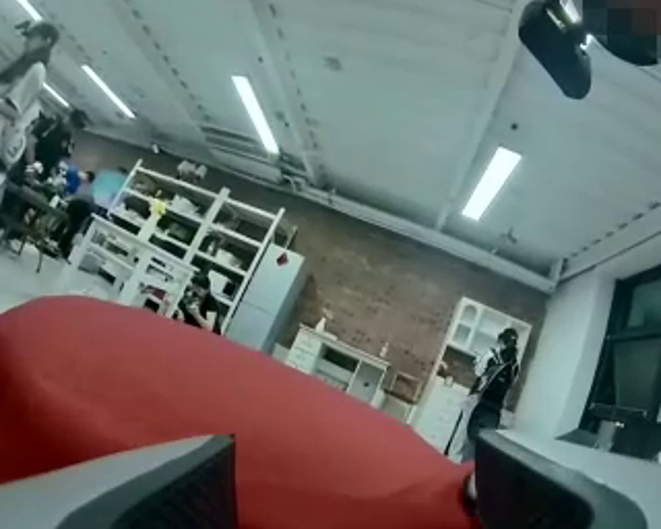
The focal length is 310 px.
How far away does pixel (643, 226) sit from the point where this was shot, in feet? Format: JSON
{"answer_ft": 7.2}

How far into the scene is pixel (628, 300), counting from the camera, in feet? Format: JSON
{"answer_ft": 8.8}

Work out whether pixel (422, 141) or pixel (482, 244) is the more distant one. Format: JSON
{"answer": "pixel (482, 244)"}

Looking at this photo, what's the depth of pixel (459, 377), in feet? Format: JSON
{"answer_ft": 12.1}

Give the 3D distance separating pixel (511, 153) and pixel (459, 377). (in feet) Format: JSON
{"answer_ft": 9.3}

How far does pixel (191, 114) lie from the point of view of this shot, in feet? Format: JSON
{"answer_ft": 13.9}

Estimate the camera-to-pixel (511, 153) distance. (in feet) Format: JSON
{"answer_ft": 7.0}

